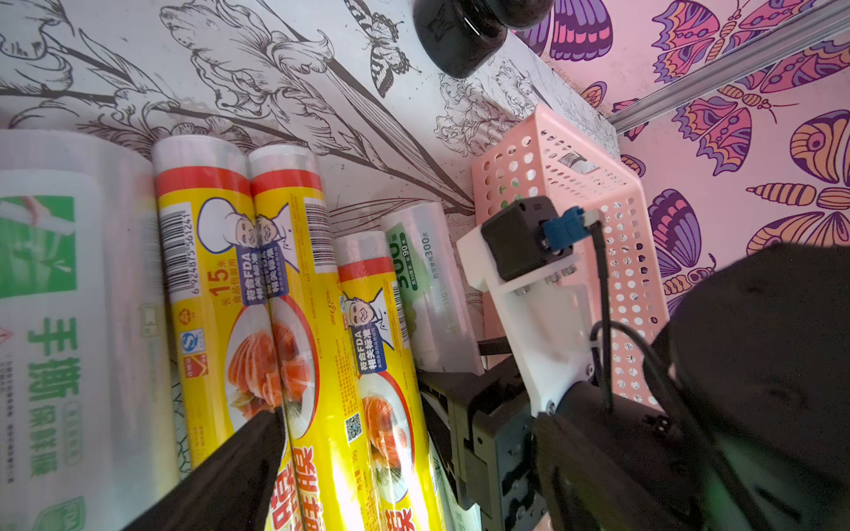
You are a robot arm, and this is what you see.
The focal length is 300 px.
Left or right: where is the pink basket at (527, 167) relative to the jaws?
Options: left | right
right
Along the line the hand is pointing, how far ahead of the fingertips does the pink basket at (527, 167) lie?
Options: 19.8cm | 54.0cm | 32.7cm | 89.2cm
19.8cm
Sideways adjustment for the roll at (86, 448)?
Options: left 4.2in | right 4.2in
left 4.2in
